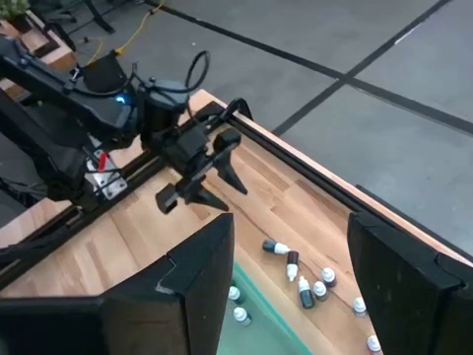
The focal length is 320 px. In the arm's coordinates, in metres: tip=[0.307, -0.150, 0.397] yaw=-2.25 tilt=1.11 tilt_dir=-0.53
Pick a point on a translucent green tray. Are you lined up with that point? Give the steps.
Translucent green tray: at (267, 338)
Spot straight below the gripper: below the picture
Error right in the picture ≈ -0.133 m
Error up in the picture ≈ 0.074 m
Picture right, in the arm's axes = (cos(yaw), sin(yaw)) = (cos(-2.25), sin(-2.25)) = (-0.628, -0.778)
Picture up, in the arm's axes = (-sin(yaw), cos(yaw)) = (0.778, -0.628)
Move = error right · picture right + error up · picture up = -0.133 · (-0.628, -0.778) + 0.074 · (0.778, -0.628) = (0.141, 0.057) m
Goal = tip + move = (0.307, -0.150) + (0.141, 0.057) = (0.448, -0.093) m
Length of the move = √(0.141² + 0.057²) = 0.152 m
Lined up (within 0.02 m)? 0.152 ≥ 0.02, so no
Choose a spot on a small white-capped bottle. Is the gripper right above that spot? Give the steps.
Small white-capped bottle: at (241, 316)
Spot straight below the gripper: below the picture
Error right in the picture ≈ -0.160 m
Error up in the picture ≈ 0.097 m
Picture right, in the arm's axes = (cos(yaw), sin(yaw)) = (cos(-2.25), sin(-2.25)) = (-0.628, -0.778)
Picture up, in the arm's axes = (-sin(yaw), cos(yaw)) = (0.778, -0.628)
Move = error right · picture right + error up · picture up = -0.160 · (-0.628, -0.778) + 0.097 · (0.778, -0.628) = (0.176, 0.064) m
Goal = tip + move = (0.307, -0.150) + (0.176, 0.064) = (0.483, -0.086) m
Length of the move = √(0.176² + 0.064²) = 0.187 m
Lined up (within 0.02 m)? 0.187 ≥ 0.02, so no
